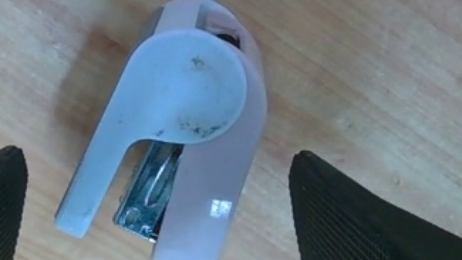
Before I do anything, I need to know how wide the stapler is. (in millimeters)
~34 mm
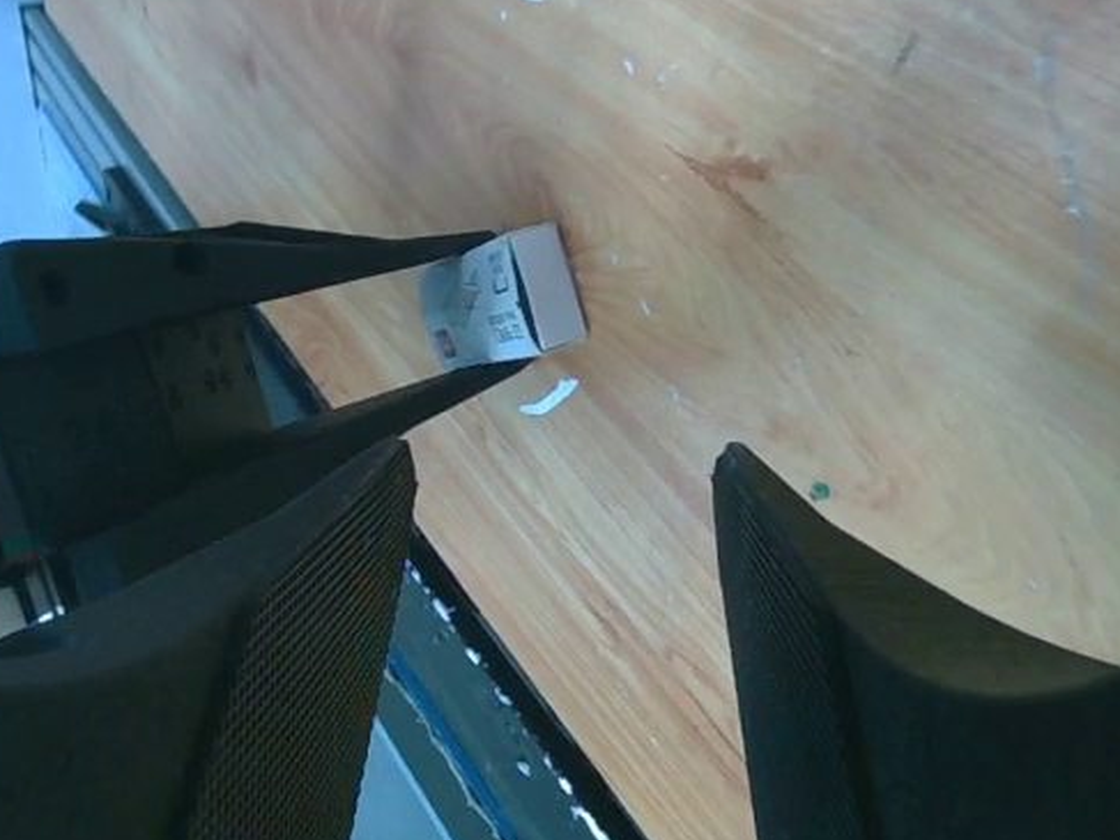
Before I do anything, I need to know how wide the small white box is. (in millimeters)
~29 mm
